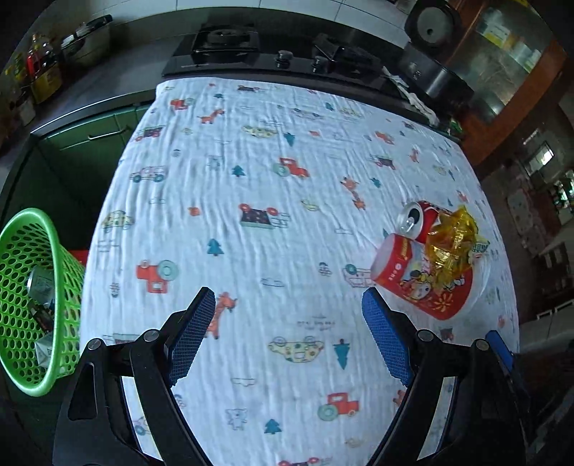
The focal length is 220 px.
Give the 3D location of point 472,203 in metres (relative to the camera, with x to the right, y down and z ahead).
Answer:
(0.416, -0.063, 0.373)

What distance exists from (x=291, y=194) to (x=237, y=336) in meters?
0.169

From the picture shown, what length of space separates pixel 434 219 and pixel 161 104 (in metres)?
0.438

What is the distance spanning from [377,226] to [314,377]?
0.196m

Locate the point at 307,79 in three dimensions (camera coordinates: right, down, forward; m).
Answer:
(0.045, -0.379, 0.457)

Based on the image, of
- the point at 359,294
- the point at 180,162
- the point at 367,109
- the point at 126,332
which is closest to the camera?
the point at 126,332

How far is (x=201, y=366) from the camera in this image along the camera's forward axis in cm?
16.2

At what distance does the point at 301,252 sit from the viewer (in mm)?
233

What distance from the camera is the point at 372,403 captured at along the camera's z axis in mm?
173

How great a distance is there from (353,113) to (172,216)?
38.0 centimetres

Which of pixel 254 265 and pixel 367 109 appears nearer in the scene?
pixel 254 265

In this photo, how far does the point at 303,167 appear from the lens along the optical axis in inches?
11.33

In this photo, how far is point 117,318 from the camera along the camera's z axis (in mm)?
157

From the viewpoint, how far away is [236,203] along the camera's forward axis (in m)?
0.241

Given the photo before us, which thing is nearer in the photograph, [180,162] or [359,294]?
[359,294]

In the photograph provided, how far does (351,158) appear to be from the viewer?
0.320 meters

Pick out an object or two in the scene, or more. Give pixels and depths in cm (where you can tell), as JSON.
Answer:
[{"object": "patterned tablecloth", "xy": [250, 179], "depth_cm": 26.0}, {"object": "yellow wrapper", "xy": [452, 239], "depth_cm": 16.2}, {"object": "red can", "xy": [419, 218], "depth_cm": 22.4}, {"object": "green basket", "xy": [32, 304]}, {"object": "gas stove", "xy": [268, 54], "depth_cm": 49.9}, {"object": "red noodle cup", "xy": [427, 286], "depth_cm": 18.2}]

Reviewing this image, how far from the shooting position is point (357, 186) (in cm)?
29.5
